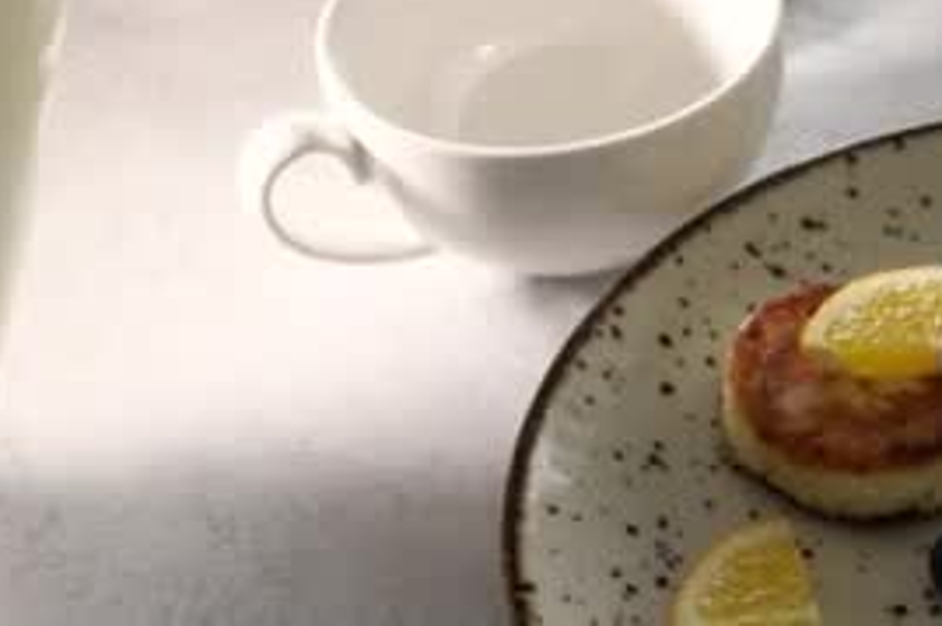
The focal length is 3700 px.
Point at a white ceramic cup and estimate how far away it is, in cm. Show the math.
Position in the image: (537, 82)
Edges: (243, 166), (782, 5)
Apparent size = √((782 - 243)² + (166 - 5)²) = 563 px
Actual size ≈ 15.0 cm
Depth = focal length · actual size / apparent size = 3700 · 15.0 / 563 = 98.6 cm
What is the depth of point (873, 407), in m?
0.870
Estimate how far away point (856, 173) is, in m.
0.942
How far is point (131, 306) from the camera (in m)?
0.953
